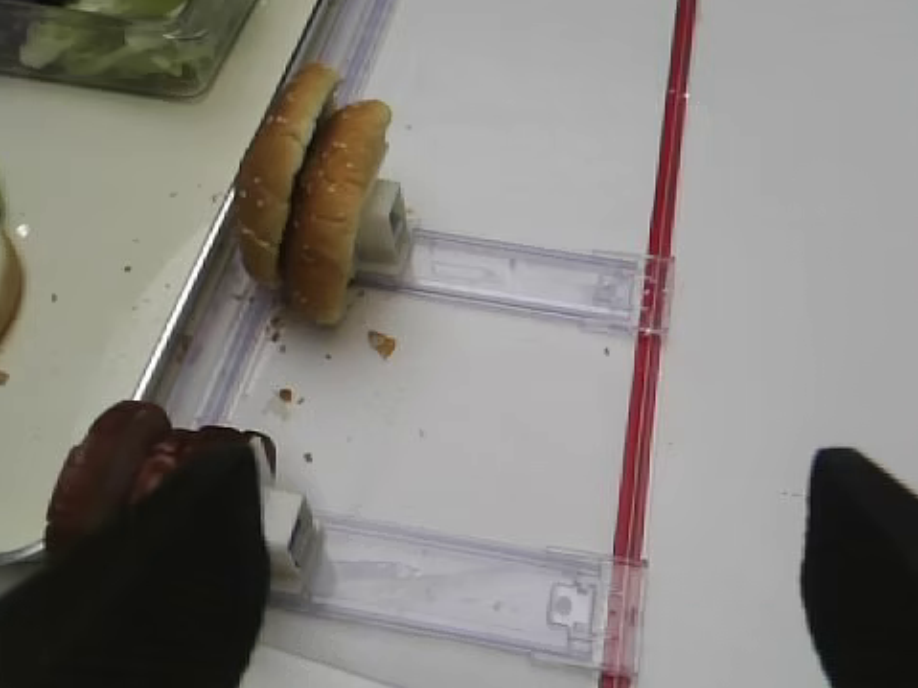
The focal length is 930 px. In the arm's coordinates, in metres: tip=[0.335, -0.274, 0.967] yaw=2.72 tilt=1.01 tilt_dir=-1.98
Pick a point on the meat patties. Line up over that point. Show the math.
Meat patties: at (112, 472)
Spot straight below the gripper: below the picture
Error right in the picture ~ -0.123 m
Error up in the picture ~ 0.067 m
Picture right, in the arm's axes = (cos(yaw), sin(yaw)) = (cos(2.72), sin(2.72)) = (-0.912, 0.409)
Picture up, in the arm's axes = (-sin(yaw), cos(yaw)) = (-0.409, -0.912)
Move = error right * picture right + error up * picture up = -0.123 * (-0.912, 0.409) + 0.067 * (-0.409, -0.912) = (0.085, -0.111) m
Goal = tip + move = (0.335, -0.274) + (0.085, -0.111) = (0.420, -0.385) m
Length of the move = sqrt(0.085**2 + (-0.111)**2) = 0.140 m
Lined up to begin with (within 0.02 m)? 0.140 >= 0.02, so no
